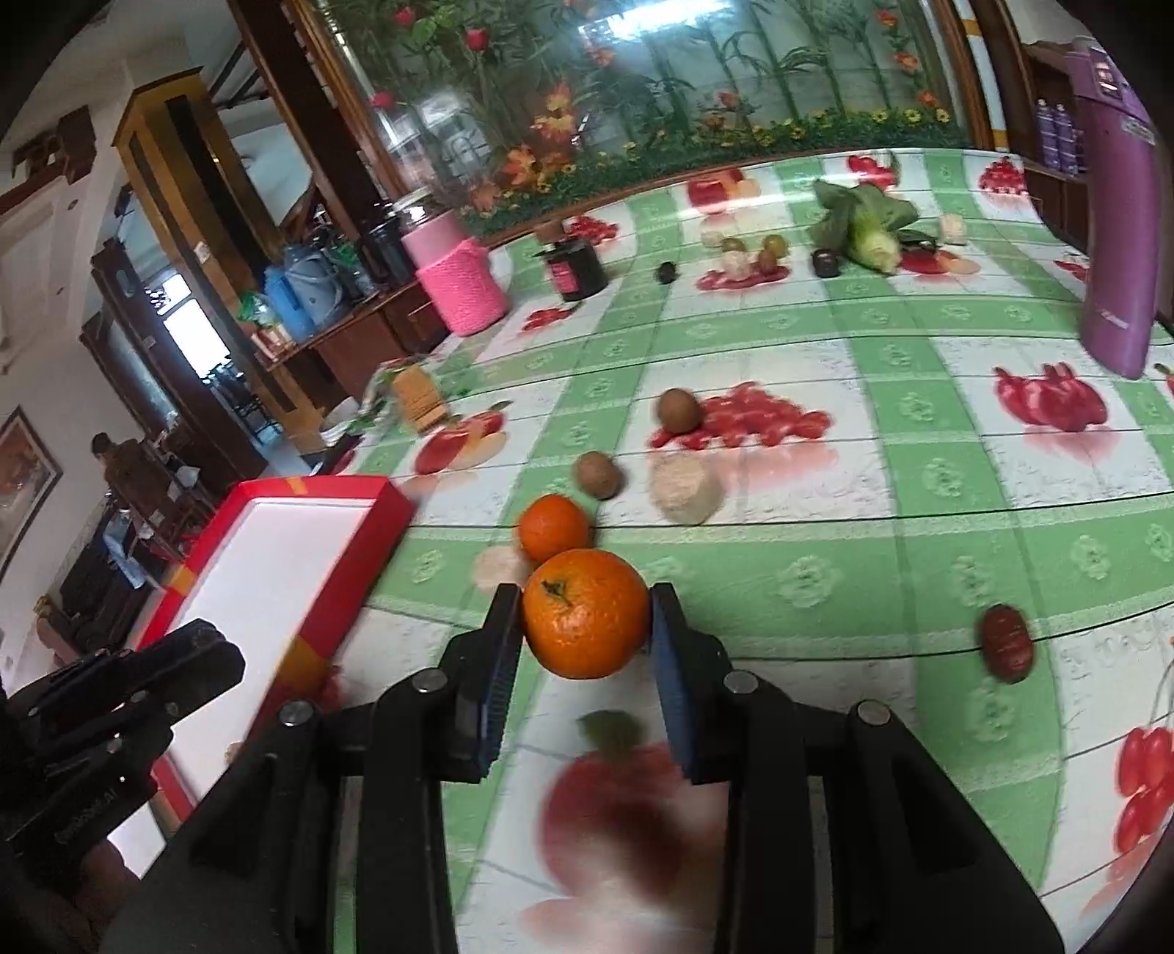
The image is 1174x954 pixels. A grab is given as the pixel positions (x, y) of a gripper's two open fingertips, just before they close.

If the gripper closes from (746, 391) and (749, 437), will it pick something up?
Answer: No

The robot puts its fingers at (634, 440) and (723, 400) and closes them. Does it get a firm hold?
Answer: Yes

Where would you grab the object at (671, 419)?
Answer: [[644, 428], [721, 421]]

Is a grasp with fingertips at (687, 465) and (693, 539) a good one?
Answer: Yes

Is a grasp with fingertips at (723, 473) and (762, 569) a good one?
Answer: No

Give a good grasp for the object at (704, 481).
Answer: [[684, 451], [696, 558]]

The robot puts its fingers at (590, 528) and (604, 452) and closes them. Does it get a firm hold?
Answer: Yes

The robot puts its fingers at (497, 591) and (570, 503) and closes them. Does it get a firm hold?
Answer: No

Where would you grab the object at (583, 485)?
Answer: [[568, 505], [638, 470]]

